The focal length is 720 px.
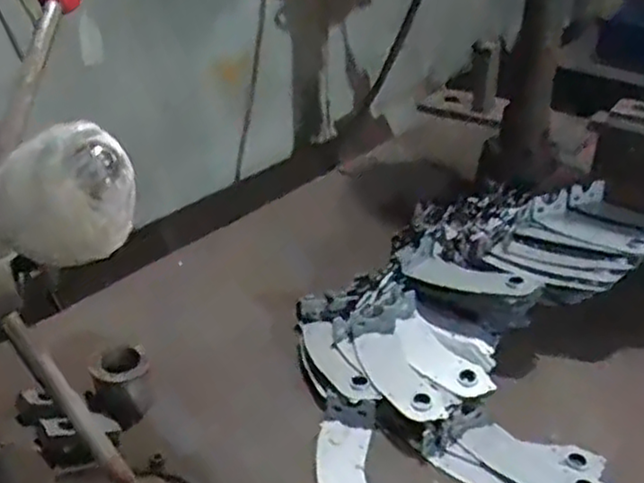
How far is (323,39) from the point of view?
6.185 feet

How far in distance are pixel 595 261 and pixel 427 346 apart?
0.867 feet

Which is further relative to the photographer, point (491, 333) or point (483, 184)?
point (483, 184)

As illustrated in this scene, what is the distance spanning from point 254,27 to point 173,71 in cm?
22.0

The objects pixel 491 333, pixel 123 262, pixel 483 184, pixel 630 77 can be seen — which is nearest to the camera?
pixel 491 333

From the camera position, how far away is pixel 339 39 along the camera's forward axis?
1912mm

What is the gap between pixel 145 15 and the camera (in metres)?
1.50

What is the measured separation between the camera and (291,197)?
1342mm

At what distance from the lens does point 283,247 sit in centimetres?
133.8

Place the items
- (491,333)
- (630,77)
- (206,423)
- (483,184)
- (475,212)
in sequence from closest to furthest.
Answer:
(206,423) < (491,333) < (475,212) < (483,184) < (630,77)

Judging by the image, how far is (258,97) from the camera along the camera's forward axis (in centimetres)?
175.8

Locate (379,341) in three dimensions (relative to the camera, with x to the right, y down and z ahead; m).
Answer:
(0.075, 0.131, 0.942)

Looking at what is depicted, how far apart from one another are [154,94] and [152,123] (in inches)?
2.62

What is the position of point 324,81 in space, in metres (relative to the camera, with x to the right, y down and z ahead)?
(0.007, -0.431, 1.934)

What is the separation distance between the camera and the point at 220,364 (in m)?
0.90

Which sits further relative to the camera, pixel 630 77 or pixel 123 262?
pixel 630 77

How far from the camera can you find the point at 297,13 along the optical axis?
72.98 inches

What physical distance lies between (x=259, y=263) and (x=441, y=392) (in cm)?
53.7

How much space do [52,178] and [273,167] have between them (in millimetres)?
1682

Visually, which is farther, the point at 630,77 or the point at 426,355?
the point at 630,77

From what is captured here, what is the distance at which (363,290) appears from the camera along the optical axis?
105.6cm

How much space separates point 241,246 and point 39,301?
0.45 meters

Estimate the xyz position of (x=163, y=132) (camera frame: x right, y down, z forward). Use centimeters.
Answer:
(-36.5, -25.2, 164.4)
